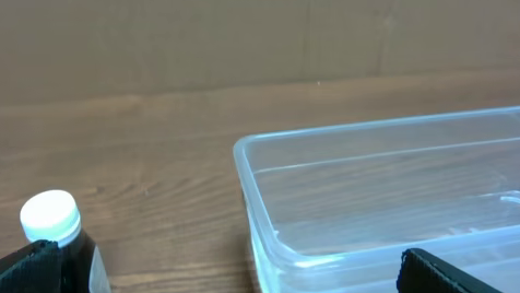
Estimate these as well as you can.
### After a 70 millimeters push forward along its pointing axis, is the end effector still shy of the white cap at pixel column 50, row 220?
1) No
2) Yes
2

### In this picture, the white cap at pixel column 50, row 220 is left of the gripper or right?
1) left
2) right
1

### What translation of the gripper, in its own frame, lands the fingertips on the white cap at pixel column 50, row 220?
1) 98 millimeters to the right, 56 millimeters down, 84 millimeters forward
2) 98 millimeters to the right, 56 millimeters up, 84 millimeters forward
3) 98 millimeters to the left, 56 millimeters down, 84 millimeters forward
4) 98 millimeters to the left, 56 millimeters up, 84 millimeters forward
3

